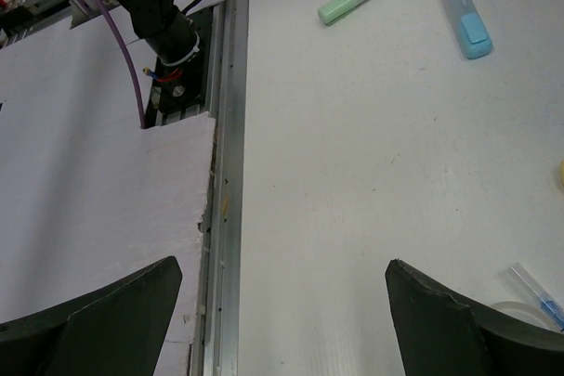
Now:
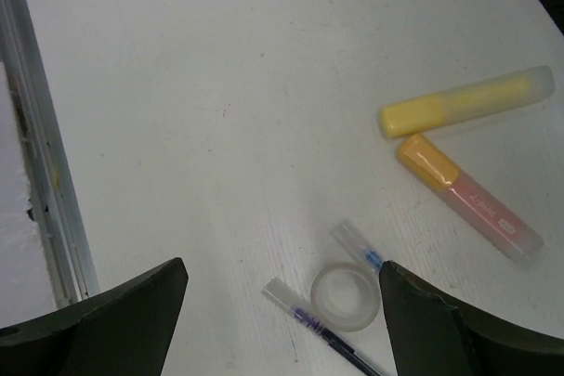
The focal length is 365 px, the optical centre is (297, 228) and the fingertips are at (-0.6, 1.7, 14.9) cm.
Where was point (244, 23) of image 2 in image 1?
[420, 96]
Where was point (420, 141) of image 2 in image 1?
out of view
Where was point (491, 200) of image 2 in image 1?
out of view
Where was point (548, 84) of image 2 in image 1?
out of view
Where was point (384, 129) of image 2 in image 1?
out of view
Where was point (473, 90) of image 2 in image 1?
out of view
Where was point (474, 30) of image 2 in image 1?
out of view
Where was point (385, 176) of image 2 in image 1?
[563, 227]
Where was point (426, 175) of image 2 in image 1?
out of view
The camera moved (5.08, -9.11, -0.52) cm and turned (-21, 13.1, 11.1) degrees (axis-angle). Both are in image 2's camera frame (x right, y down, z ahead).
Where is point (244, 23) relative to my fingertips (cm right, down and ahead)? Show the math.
Match in image 1: (420, 96)
Lens distortion: small
With the camera's turn undone = (420, 96) rotated by (21, -13.1, -11.1) degrees = (303, -95)
Parallax in y = -95 - 23 = -118 px
Pixels from centre = -95 - 228 = -323 px
Depth = (focal length * move down - pixels from centre * move ahead) / parallax = (365 * (-9.11) - (-323) * (-0.52)) / (-118) = (-3325.15 - 167.96) / (-118) = -3493.11 / (-118) = 29.6 cm
Right of the camera = (x - centre x) * depth / focal length = (244 - 297) * 29.6 / 365 = -4.3 cm
Down from the camera = (y - centre y) * depth / focal length = (23 - 228) * 29.6 / 365 = -16.6 cm
From the fingertips = (right, down, depth) - fingertips = (-4.3, -16.6, 29.6) - (-0.6, 1.7, 14.9) = (-3.7, -18.3, 14.7) cm
Would closing now pinch that exact spot? no
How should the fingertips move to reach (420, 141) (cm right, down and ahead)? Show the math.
Match in image 1: out of view, so can't triangulate
Depth by eye ≈ 25.7 cm
Right of the camera = (x - centre x) * depth / focal length = (420 - 297) * 25.7 / 365 = 8.7 cm
Down from the camera = (y - centre y) * depth / focal length = (141 - 228) * 25.7 / 365 = -6.1 cm
From the fingertips = (right, down, depth) - fingertips = (8.7, -6.1, 25.7) - (-0.6, 1.7, 14.9) = (9.3, -7.8, 10.8) cm
Would closing now pinch that exact spot? no
